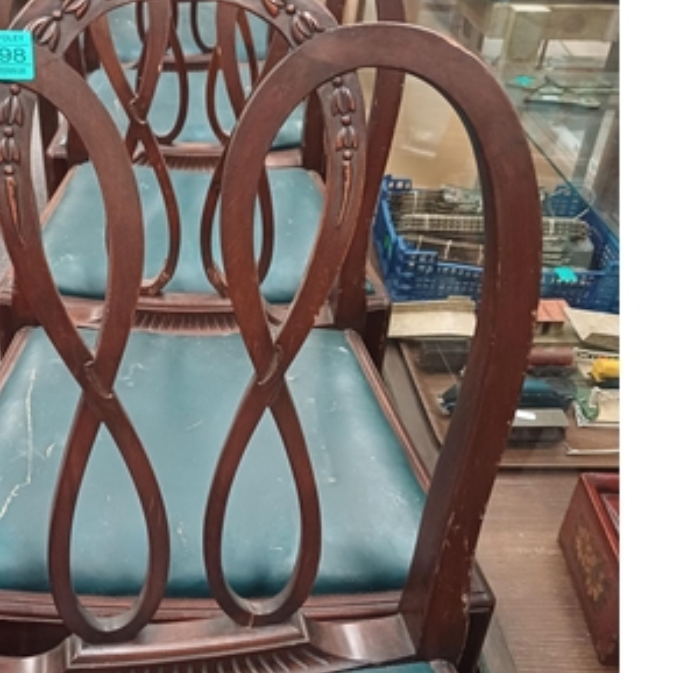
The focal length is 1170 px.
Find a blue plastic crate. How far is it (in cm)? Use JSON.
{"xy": [469, 278], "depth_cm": 151.6}
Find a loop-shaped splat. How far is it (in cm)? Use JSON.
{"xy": [68, 336], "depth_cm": 76.9}
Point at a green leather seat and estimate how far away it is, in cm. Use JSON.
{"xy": [185, 466], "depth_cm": 100.7}
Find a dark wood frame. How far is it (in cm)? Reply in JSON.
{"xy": [15, 206], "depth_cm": 76.1}
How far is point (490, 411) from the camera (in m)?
0.791
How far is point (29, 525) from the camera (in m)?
0.950
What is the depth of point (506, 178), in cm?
74.1
